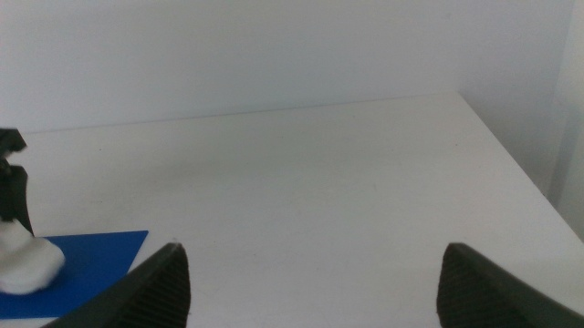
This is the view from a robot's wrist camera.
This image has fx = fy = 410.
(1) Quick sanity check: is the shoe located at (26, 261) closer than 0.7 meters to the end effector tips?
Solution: Yes.
